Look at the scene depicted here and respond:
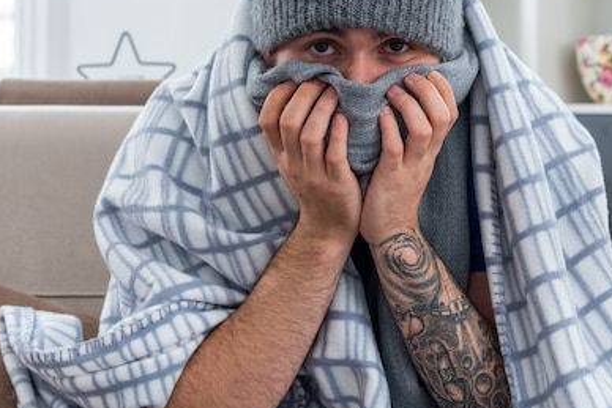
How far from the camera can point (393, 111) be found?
50.5 inches

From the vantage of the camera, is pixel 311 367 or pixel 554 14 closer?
pixel 311 367

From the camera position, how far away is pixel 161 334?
4.29 feet

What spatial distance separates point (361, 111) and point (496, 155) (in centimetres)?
19

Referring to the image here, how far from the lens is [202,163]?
1.43 m

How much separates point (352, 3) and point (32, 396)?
571mm

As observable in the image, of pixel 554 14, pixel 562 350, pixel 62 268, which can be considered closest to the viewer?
pixel 562 350

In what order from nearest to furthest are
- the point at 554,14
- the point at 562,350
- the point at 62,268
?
the point at 562,350 → the point at 62,268 → the point at 554,14

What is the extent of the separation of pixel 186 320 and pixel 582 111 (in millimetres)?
1763

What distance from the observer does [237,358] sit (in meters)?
1.32

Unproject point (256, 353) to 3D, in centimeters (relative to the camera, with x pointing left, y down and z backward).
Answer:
(5, 16, -132)

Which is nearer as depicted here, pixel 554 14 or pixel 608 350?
pixel 608 350

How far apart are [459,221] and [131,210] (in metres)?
0.37

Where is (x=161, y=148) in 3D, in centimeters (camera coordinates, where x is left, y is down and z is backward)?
(17, -6, -144)

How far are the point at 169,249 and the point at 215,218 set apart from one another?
6 centimetres

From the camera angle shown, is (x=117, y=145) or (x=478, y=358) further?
(x=117, y=145)

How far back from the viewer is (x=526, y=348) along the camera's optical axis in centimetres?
134

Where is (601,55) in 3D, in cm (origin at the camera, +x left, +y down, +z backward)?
(-69, -35, -288)

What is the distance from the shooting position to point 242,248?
136 cm

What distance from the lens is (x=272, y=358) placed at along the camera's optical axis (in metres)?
1.32

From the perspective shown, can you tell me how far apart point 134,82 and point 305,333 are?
0.99 meters

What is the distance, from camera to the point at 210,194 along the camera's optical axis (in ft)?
4.59

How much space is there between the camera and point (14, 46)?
377cm
